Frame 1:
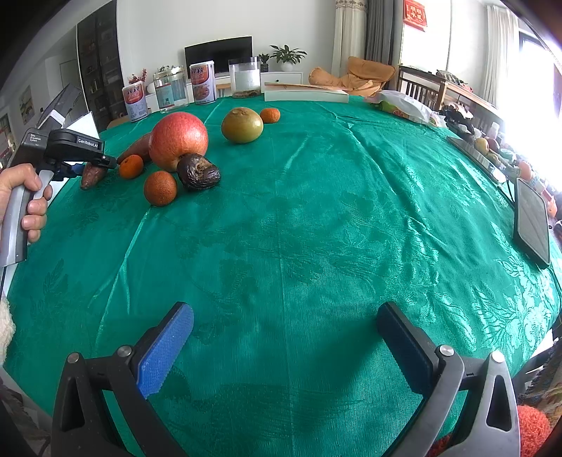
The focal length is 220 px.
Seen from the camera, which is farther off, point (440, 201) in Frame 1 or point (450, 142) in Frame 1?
Point (450, 142) in Frame 1
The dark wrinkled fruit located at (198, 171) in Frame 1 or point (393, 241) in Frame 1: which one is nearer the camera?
Point (393, 241) in Frame 1
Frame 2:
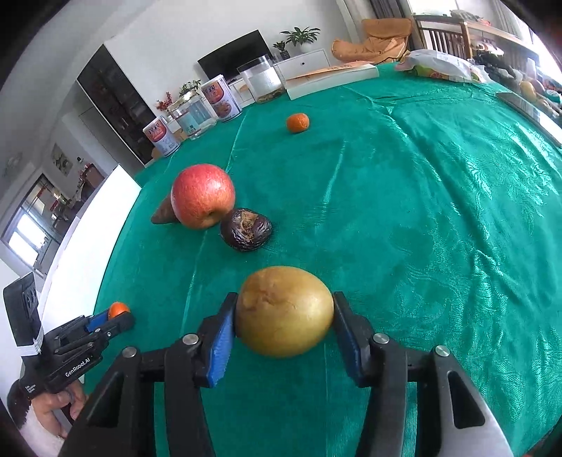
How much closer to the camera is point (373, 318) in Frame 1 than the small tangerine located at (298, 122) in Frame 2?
6.0 inches
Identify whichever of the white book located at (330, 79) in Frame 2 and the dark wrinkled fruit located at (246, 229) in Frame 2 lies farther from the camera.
The white book
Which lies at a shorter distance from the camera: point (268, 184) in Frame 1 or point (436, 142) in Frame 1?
Point (268, 184) in Frame 1
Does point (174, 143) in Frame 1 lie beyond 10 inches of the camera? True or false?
False
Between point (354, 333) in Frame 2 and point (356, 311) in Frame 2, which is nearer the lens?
Point (354, 333) in Frame 2
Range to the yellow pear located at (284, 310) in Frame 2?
About 3.6 inches
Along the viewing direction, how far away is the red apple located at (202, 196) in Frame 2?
About 7.1 inches
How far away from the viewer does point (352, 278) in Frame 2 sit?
About 5.2 inches
